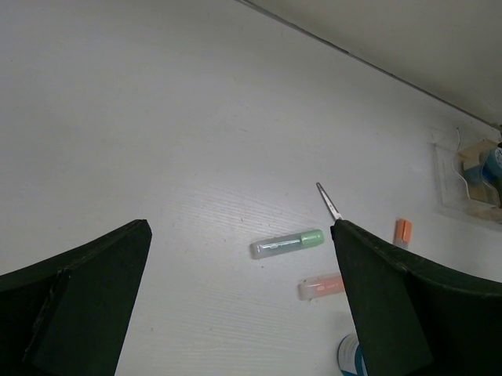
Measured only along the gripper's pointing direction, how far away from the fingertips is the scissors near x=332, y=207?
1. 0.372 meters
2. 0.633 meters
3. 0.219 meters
3
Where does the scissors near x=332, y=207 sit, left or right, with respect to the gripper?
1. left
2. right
2
